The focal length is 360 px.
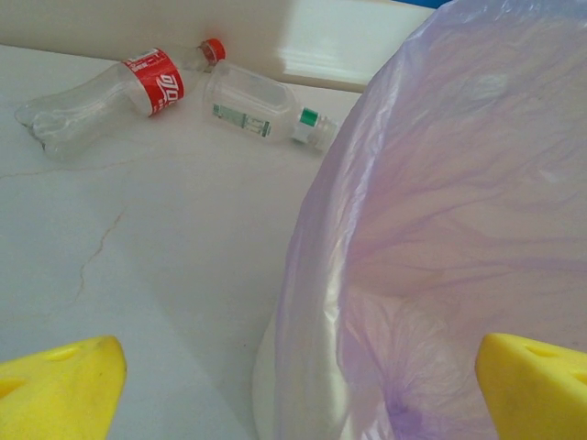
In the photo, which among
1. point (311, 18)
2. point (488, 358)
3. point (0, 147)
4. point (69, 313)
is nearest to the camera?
point (488, 358)

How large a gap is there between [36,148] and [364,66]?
42.7 centimetres

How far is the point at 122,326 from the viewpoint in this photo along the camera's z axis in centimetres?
33.0

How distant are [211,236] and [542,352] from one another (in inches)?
13.42

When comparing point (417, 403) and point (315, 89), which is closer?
point (417, 403)

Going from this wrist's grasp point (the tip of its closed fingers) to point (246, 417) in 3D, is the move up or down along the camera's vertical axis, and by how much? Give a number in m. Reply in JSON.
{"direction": "down", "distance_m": 0.142}

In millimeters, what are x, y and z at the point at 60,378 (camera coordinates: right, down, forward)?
(-47, 32, 71)

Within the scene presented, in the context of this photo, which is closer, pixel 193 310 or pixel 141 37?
pixel 193 310

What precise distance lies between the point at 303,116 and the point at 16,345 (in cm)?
35.8

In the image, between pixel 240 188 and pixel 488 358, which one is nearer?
pixel 488 358

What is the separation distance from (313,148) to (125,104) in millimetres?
226

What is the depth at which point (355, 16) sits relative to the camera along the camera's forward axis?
449mm

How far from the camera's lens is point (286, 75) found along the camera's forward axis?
521mm

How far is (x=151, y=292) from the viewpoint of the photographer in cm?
34.9

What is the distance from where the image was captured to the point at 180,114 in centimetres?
44.7

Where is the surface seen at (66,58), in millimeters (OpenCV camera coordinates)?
(-284, -201, 446)

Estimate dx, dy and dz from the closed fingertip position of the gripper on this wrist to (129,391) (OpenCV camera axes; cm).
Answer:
(-14.3, 11.4, 21.5)

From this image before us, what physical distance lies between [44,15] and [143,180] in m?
0.236

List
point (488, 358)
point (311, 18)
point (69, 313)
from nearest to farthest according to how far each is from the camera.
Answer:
point (488, 358), point (69, 313), point (311, 18)

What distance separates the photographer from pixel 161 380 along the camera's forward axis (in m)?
0.318

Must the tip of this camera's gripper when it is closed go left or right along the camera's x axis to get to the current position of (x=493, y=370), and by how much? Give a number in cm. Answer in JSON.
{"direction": "right", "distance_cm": 4.7}

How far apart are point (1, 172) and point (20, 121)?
0.196 feet

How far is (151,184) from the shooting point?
39.8cm

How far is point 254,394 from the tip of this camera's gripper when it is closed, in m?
0.269

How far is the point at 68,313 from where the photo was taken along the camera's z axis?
1.064 feet

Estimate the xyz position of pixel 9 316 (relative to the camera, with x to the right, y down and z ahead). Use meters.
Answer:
(-0.250, 0.085, 0.314)

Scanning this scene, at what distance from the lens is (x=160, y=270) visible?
1.180 feet
